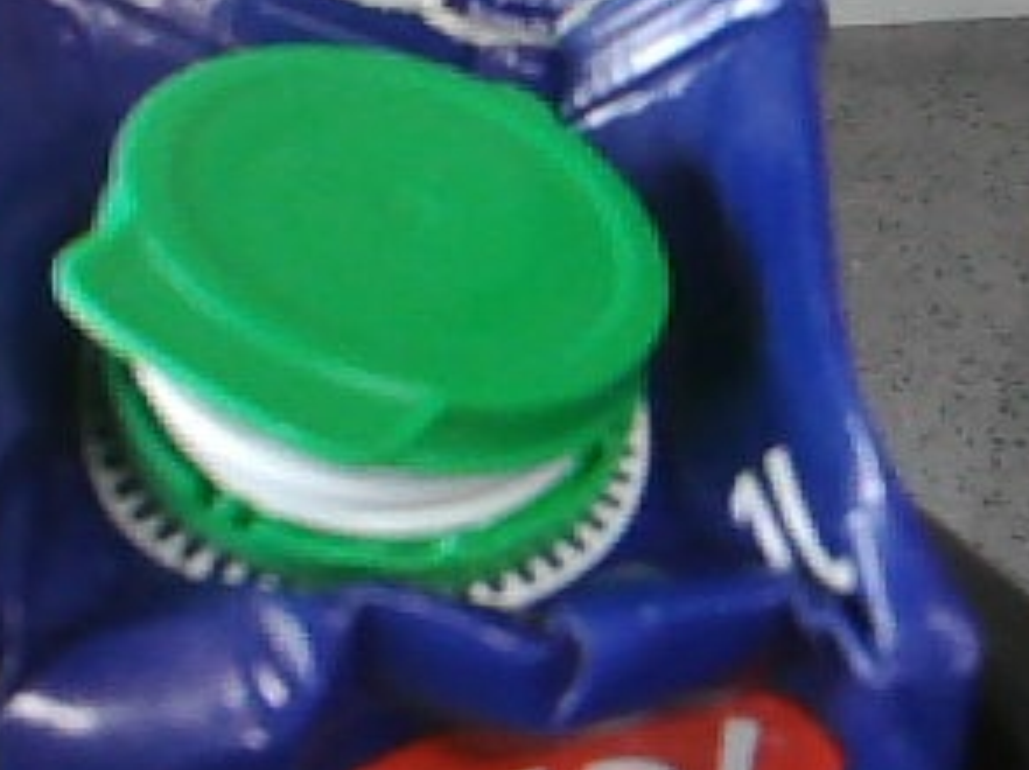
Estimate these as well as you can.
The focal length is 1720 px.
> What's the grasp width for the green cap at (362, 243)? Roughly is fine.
0.03 metres
